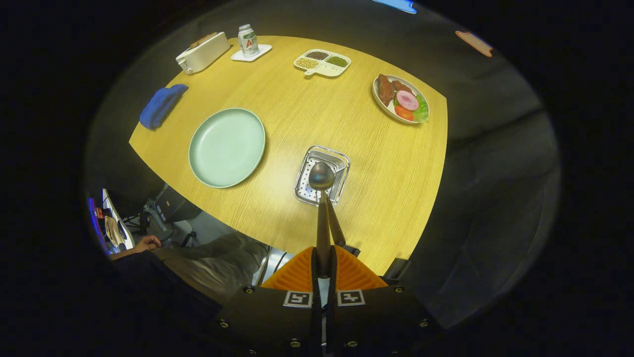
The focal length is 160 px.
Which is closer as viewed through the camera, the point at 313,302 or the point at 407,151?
the point at 313,302

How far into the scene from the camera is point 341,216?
1.167 feet

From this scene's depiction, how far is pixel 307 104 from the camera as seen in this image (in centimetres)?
36.7

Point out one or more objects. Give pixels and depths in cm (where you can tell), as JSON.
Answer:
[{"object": "coaster", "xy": [263, 50]}, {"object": "pale green plate", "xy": [227, 148], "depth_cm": 33.5}, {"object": "wire cutlery holder", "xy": [304, 186]}, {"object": "blue cloth", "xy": [161, 105]}, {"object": "spoon", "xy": [322, 176], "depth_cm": 23.4}, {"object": "white box", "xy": [203, 52]}]

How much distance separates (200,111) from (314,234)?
0.510 m

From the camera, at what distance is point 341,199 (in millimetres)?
358

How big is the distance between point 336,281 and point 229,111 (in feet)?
1.419

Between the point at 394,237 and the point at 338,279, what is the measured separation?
1.104 ft

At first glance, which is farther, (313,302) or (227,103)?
(227,103)

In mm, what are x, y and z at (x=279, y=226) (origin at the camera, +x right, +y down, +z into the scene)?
(-92, 107, 345)

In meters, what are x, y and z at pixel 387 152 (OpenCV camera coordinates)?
(0.166, -0.093, 0.374)

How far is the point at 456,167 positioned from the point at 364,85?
423 millimetres

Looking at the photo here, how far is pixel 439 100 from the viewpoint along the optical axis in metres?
0.412

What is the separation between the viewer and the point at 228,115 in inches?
12.85

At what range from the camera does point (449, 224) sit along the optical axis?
1.196ft

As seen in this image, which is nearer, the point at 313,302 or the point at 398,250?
the point at 313,302

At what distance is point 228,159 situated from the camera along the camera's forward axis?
33.5 centimetres

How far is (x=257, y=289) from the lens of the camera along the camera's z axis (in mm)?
67
